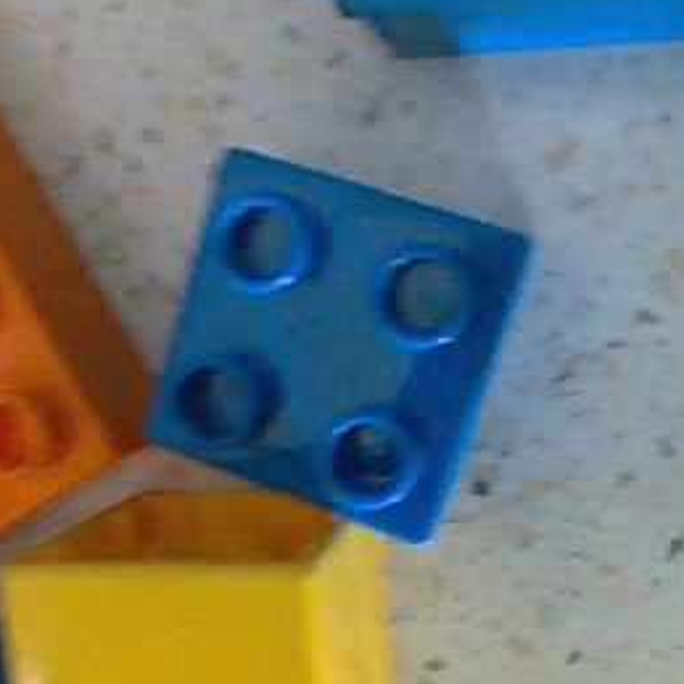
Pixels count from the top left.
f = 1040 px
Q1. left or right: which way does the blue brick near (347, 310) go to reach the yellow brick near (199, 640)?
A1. Left

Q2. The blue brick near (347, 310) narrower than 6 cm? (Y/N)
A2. Y

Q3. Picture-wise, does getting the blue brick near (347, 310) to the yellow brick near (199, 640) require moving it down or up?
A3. Down

